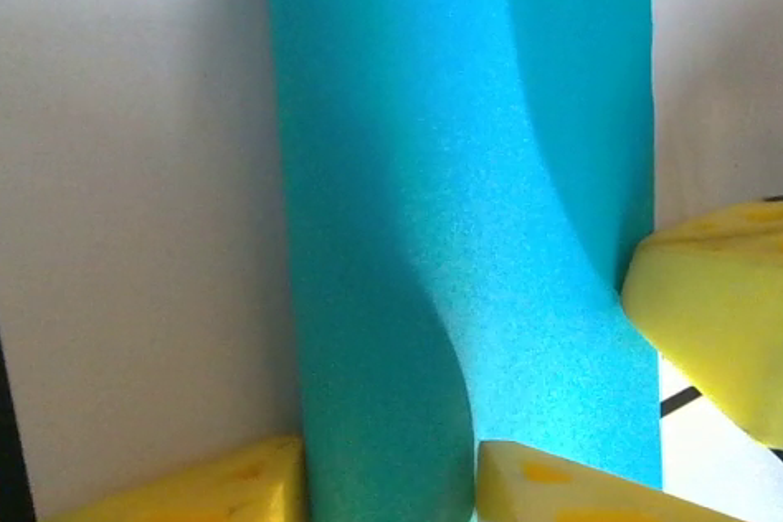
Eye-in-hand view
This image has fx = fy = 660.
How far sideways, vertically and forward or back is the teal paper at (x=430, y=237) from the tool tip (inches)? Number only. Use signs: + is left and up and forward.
-0.2, +1.3, +0.4
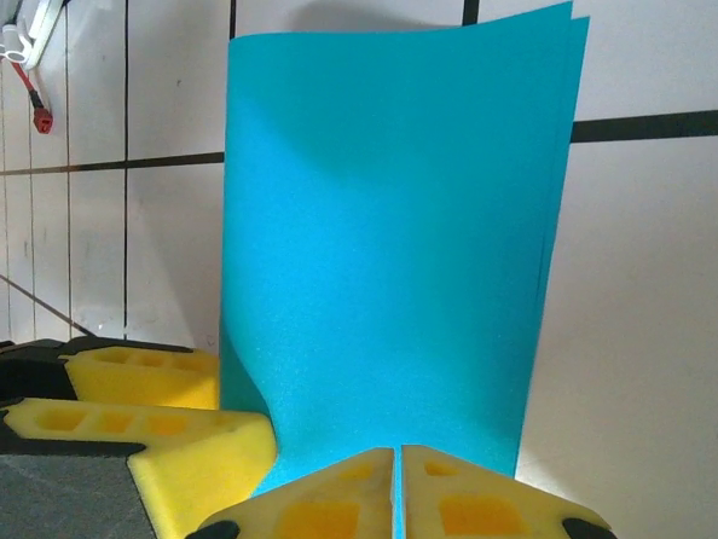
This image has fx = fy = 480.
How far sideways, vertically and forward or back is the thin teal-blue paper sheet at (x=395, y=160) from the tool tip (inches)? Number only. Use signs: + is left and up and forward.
+0.0, +2.0, +1.8
